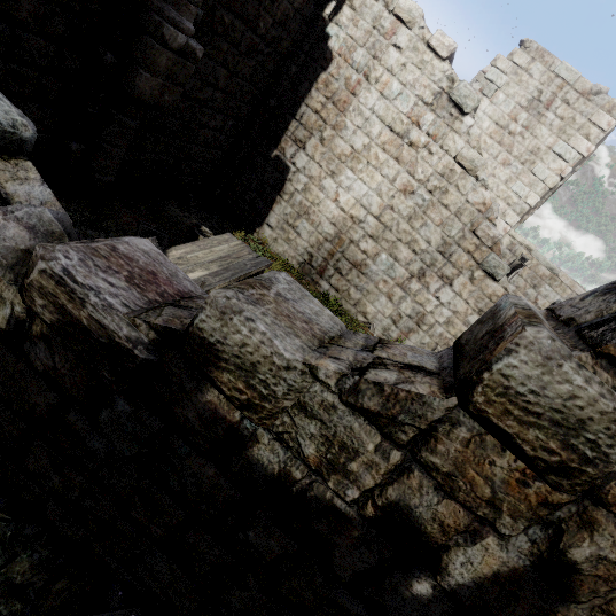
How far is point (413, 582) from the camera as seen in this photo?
75.8 inches

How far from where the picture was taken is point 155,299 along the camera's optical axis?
2.42 meters

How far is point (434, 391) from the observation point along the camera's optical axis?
171cm

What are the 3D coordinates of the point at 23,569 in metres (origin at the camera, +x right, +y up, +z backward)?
(-2.13, -1.97, -2.73)

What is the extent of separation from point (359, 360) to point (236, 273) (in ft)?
17.8

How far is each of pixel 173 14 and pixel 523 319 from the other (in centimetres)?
734

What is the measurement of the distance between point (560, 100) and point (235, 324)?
1538 centimetres

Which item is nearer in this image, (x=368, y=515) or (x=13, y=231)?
(x=368, y=515)

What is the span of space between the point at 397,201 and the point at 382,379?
9329 millimetres

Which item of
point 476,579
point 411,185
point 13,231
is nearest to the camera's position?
point 476,579

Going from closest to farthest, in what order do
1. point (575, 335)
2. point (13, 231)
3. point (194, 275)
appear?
point (575, 335)
point (13, 231)
point (194, 275)

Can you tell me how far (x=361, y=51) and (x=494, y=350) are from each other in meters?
10.7

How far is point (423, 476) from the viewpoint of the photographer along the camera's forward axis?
1.77 metres

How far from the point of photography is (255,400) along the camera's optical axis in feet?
6.35

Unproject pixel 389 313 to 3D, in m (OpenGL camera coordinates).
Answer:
(2.46, -0.21, -10.97)

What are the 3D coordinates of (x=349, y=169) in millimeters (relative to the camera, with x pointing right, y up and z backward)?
(1172, 3856, -10519)

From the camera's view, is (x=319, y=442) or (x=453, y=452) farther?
(x=319, y=442)

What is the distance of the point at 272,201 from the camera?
1152 cm

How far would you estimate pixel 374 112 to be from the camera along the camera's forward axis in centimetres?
1003

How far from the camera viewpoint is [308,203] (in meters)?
11.1

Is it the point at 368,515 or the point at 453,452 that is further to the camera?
the point at 368,515

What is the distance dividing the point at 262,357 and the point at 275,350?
83 mm

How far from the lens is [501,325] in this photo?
177 centimetres
